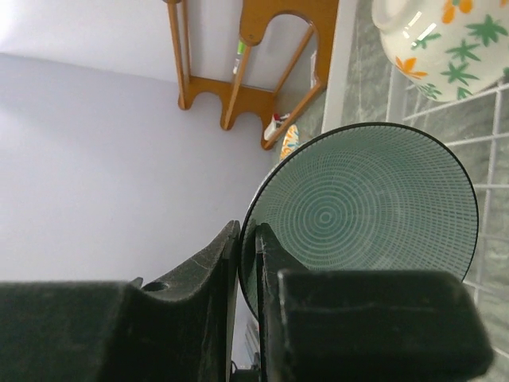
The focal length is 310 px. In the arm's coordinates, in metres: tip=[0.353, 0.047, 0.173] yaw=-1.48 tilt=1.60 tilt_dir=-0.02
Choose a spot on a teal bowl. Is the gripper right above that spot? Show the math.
Teal bowl: at (366, 215)
Going straight down, the gripper lands at: (397, 245)
Gap right in the picture ≈ 0.004 m
Gap up in the picture ≈ 0.014 m
Picture right, in the arm's axes = (cos(yaw), sin(yaw)) = (cos(-1.48), sin(-1.48)) = (0.091, -0.996)
Picture up, in the arm's axes = (-sin(yaw), cos(yaw)) = (0.996, 0.091)
Move = gap right × picture right + gap up × picture up = 0.004 × (0.091, -0.996) + 0.014 × (0.996, 0.091) = (0.014, -0.003) m
Target = tip + move = (0.353, 0.047) + (0.014, -0.003) = (0.367, 0.044) m
Length of the move = √(0.014² + (-0.003)²) = 0.014 m
Lined up (within 0.02 m)? 0.014 < 0.02, so yes
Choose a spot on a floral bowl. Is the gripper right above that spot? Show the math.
Floral bowl: at (445, 40)
Going straight down, the gripper lands at: (397, 245)
Gap right in the picture ≈ 0.081 m
Gap up in the picture ≈ 0.073 m
Picture right, in the arm's axes = (cos(yaw), sin(yaw)) = (cos(-1.48), sin(-1.48)) = (0.091, -0.996)
Picture up, in the arm's axes = (-sin(yaw), cos(yaw)) = (0.996, 0.091)
Move = gap right × picture right + gap up × picture up = 0.081 × (0.091, -0.996) + 0.073 × (0.996, 0.091) = (0.080, -0.074) m
Target = tip + move = (0.353, 0.047) + (0.080, -0.074) = (0.433, -0.027) m
Length of the move = √(0.080² + (-0.074)²) = 0.109 m
Lined up (within 0.02 m)? 0.109 ≥ 0.02, so no
